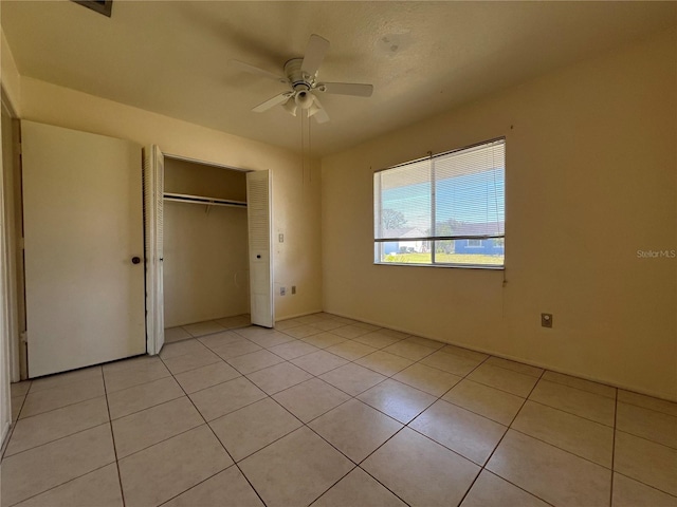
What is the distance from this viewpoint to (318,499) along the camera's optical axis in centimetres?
121

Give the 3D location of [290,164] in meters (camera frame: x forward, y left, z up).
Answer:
(4.27, 0.76, 1.40)

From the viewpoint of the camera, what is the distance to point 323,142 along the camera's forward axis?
3889mm

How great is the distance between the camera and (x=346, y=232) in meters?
4.22

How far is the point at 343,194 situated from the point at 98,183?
2.89 meters

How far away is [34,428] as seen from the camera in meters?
1.67

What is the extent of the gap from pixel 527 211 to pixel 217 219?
13.3ft

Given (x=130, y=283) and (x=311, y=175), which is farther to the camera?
(x=311, y=175)

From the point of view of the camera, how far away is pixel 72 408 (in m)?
1.89

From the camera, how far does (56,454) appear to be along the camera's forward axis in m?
1.46

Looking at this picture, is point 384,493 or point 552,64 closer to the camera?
point 384,493

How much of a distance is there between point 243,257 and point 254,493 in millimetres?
3674

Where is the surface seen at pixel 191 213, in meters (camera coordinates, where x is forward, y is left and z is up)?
(4.03, 2.17, 0.59)

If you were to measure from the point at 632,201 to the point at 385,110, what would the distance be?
7.45ft

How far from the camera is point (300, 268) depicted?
14.5 ft

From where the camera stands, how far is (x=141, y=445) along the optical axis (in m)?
1.54

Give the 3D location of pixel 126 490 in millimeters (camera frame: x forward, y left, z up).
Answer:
(1254, 978, -1095)

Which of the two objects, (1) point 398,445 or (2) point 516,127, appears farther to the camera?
(2) point 516,127

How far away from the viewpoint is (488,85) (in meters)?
2.53

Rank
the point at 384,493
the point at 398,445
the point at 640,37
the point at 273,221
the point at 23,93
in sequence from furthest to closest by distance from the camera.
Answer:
the point at 273,221 → the point at 23,93 → the point at 640,37 → the point at 398,445 → the point at 384,493

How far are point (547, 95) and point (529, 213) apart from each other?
40.5 inches

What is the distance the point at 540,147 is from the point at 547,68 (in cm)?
63

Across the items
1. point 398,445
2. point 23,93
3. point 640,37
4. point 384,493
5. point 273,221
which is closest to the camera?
point 384,493
